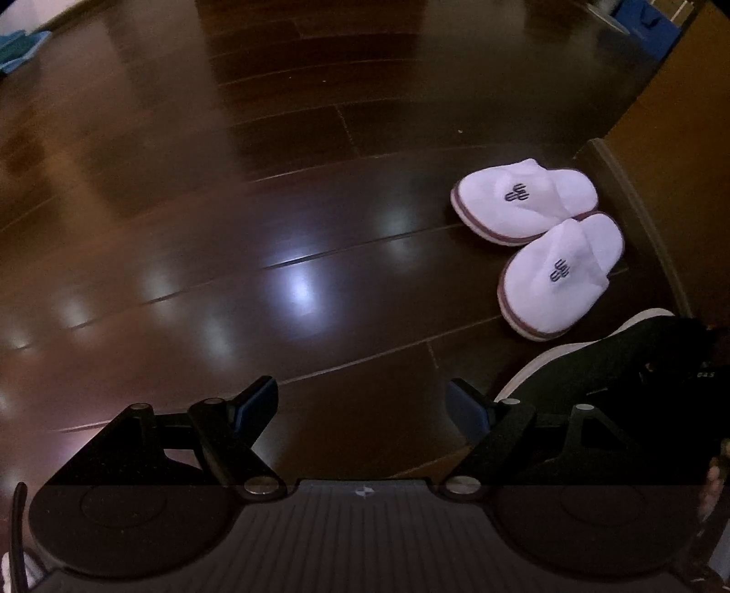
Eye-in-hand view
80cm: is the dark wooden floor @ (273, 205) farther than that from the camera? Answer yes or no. no
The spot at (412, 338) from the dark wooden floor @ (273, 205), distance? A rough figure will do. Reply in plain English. Just about 21cm.
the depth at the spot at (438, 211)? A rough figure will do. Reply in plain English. Maybe 38cm.
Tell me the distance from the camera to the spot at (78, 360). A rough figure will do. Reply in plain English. Estimated at 28cm.
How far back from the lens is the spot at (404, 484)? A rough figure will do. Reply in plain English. Close to 6cm.
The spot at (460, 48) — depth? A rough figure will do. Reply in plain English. Approximately 53cm.
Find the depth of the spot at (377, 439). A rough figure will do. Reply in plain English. 30cm from the camera.
